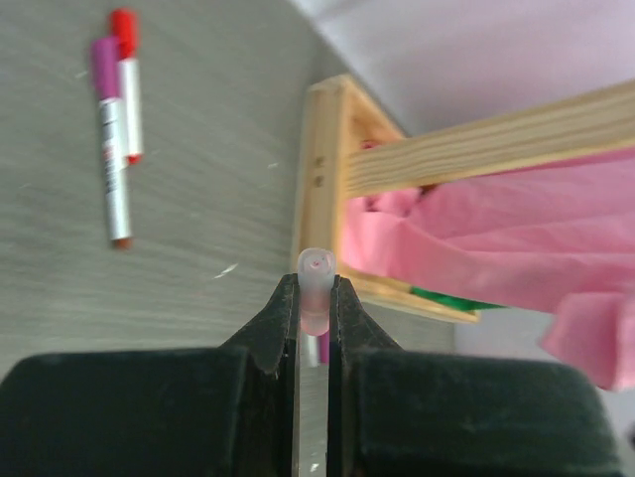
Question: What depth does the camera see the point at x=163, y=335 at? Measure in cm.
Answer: 28.2cm

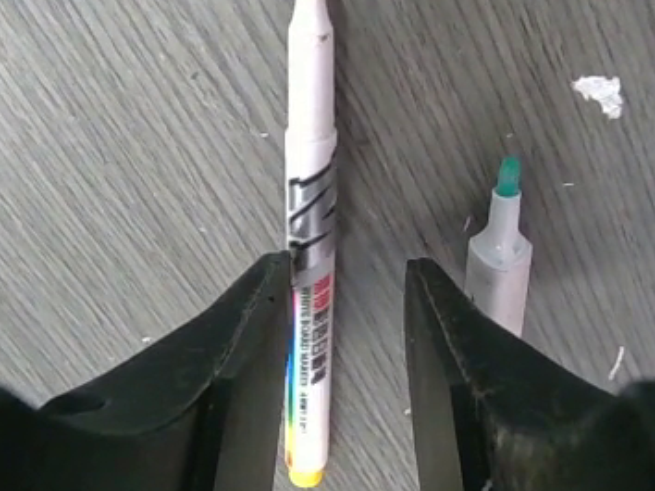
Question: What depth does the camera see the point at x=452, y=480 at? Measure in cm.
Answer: 7.3cm

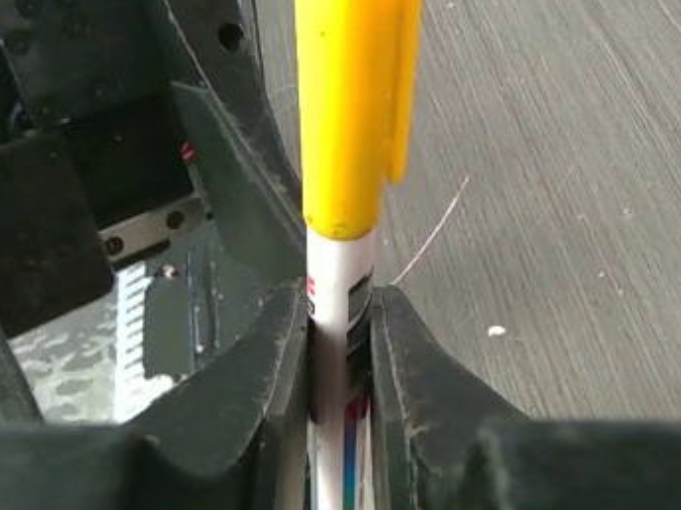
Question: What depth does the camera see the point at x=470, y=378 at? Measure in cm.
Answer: 9.6cm

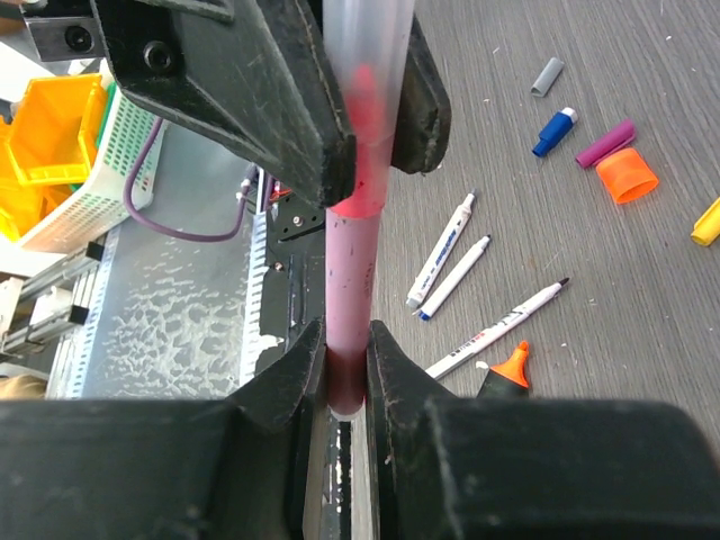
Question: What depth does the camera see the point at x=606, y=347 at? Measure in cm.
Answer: 27.6cm

